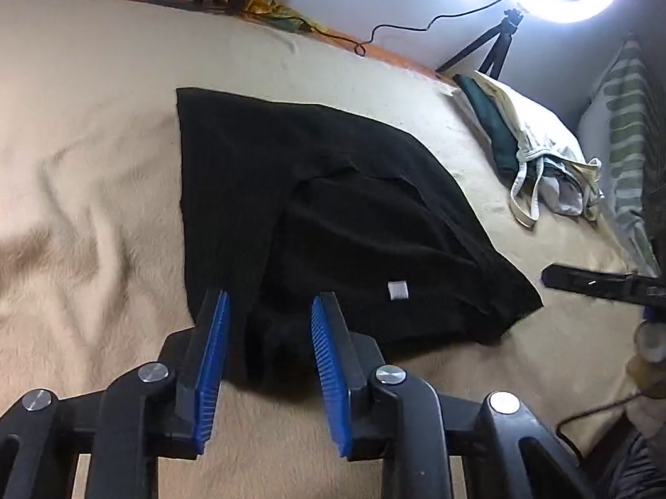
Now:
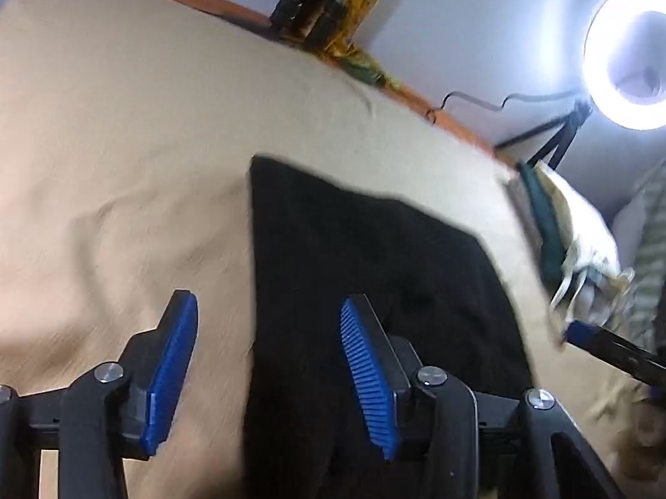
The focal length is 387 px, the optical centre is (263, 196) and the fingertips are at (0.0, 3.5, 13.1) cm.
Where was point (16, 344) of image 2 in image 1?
out of view
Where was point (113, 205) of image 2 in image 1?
[67, 148]
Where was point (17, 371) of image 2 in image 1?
out of view
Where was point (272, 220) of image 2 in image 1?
[199, 135]
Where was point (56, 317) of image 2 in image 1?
[26, 223]
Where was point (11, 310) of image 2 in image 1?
out of view
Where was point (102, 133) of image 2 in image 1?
[54, 102]
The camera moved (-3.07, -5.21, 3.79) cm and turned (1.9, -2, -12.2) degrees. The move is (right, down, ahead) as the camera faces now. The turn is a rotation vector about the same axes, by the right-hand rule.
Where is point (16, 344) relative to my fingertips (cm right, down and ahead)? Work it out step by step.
Same point in image 1: out of view, so can't triangulate
Estimated depth: about 11.4 cm
Right of the camera: about -9.1 cm
Down from the camera: about 5.5 cm
From the fingertips = (right, down, depth) - fingertips = (-9.1, 5.5, 11.4) - (0.0, 3.5, 13.1) = (-9.1, 2.0, -1.7) cm
Between the fingers? no
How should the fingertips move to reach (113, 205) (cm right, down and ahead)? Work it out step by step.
Same point in image 1: (67, 148)
Lens distortion: too large to triangulate
Estimated depth: about 18.6 cm
Right of the camera: about -7.6 cm
Down from the camera: about 0.5 cm
From the fingertips = (right, down, depth) - fingertips = (-7.6, 0.5, 18.6) - (0.0, 3.5, 13.1) = (-7.6, -3.0, 5.5) cm
Between the fingers? no
